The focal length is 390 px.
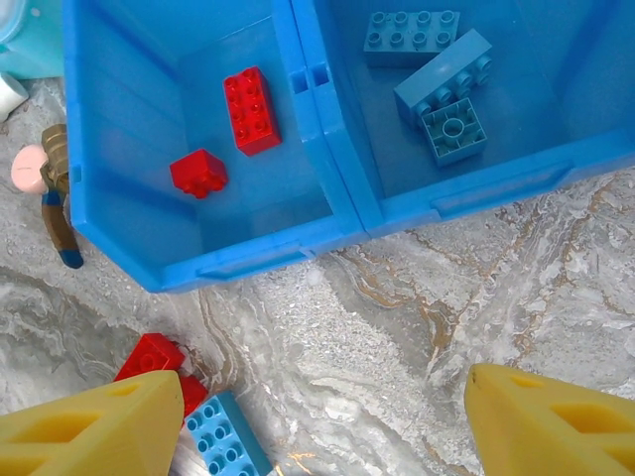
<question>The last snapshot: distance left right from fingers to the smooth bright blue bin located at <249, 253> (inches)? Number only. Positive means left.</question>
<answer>1.7</answer>
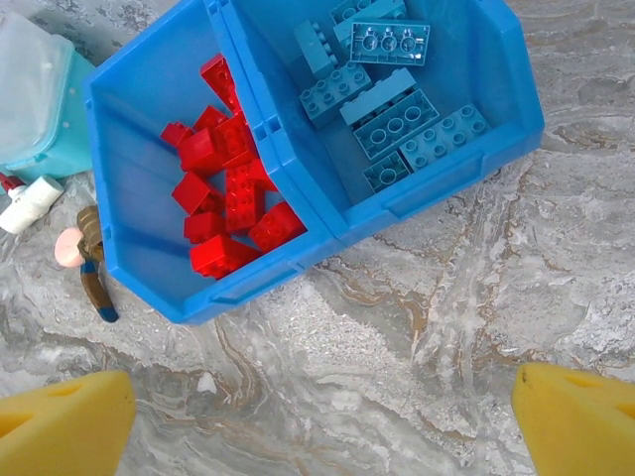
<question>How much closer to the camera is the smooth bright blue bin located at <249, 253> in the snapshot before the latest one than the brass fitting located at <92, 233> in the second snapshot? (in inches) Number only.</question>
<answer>6.8</answer>
